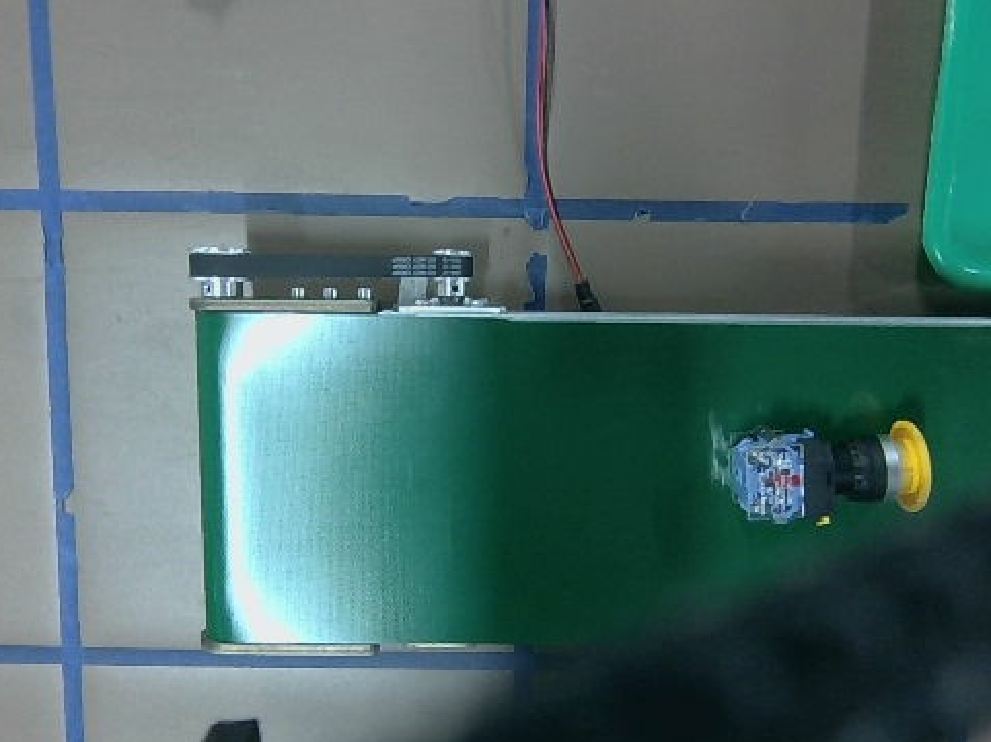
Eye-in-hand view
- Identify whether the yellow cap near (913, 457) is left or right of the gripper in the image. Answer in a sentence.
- Relative to the gripper, the yellow cap near (913, 457) is on the right.
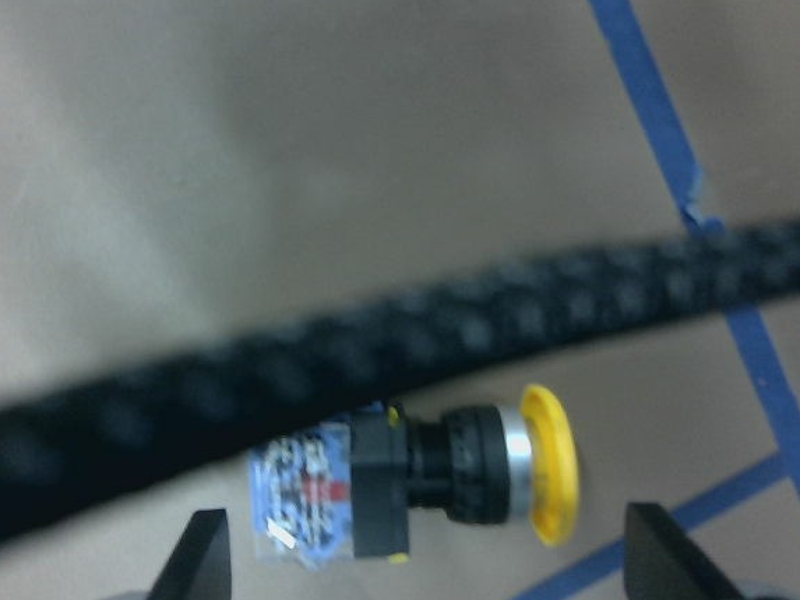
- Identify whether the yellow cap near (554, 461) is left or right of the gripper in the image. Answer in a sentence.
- Relative to the gripper, the yellow cap near (554, 461) is on the right.
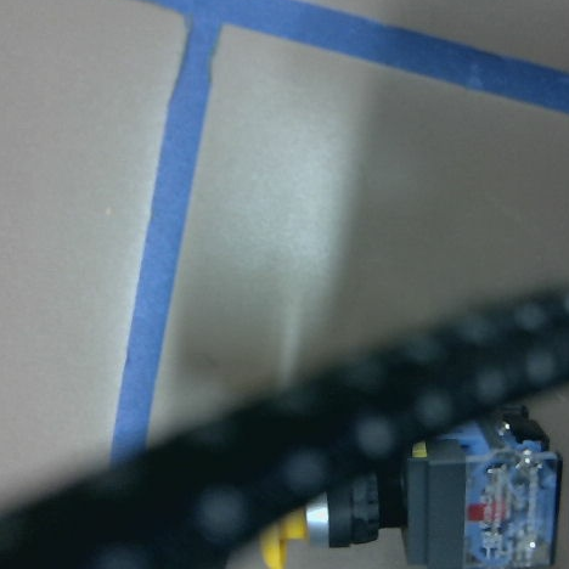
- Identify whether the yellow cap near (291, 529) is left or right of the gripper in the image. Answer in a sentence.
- Relative to the gripper, the yellow cap near (291, 529) is on the left.
